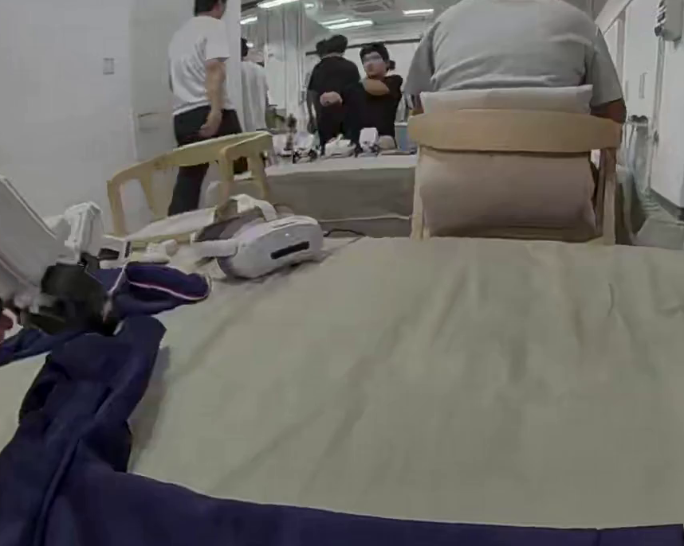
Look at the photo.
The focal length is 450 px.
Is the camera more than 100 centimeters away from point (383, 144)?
yes
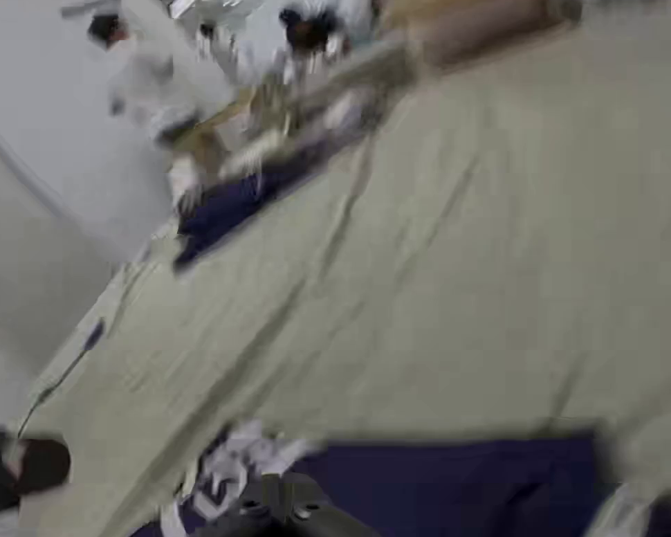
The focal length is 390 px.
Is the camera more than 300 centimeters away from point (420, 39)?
no
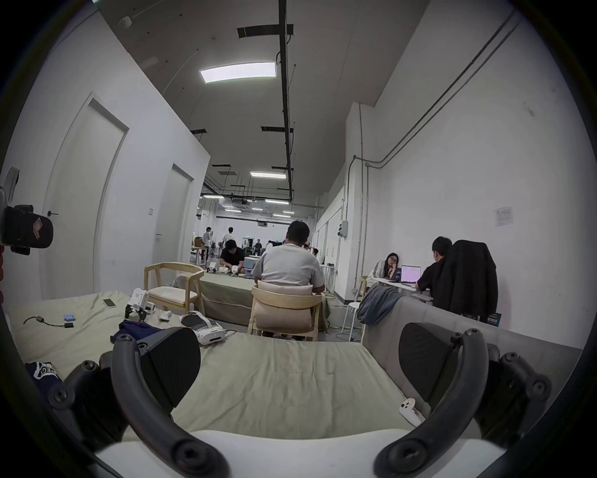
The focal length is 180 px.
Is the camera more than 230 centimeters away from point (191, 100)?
yes
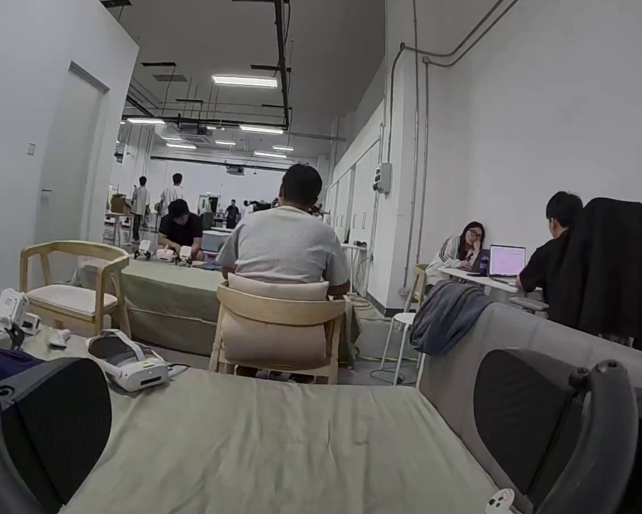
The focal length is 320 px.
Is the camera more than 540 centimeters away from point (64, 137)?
no
